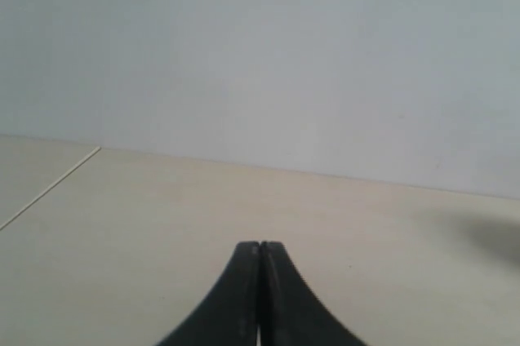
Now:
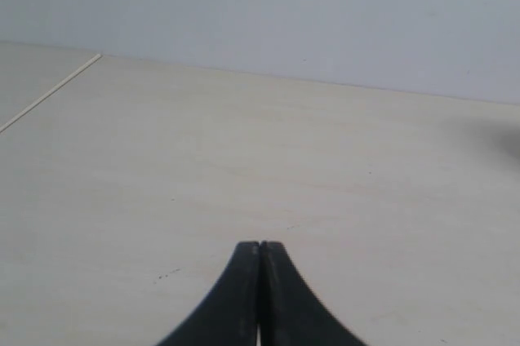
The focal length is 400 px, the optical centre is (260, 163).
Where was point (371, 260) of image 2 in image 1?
out of view
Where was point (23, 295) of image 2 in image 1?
out of view
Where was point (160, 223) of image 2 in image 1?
[150, 322]
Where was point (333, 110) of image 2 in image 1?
[314, 200]
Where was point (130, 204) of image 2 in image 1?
[121, 303]
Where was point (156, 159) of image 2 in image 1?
[148, 254]
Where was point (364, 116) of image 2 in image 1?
[342, 206]
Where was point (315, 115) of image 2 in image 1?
[297, 205]
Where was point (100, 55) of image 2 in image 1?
[98, 147]
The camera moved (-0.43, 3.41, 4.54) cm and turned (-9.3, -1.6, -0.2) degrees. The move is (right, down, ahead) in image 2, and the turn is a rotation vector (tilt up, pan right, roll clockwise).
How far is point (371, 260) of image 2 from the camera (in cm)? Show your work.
Match in image 1: out of view, so can't triangulate
Depth by eye ≈ 36.0 cm
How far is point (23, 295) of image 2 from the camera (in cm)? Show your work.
Match in image 1: out of view, so can't triangulate
Depth by eye ≈ 30.3 cm
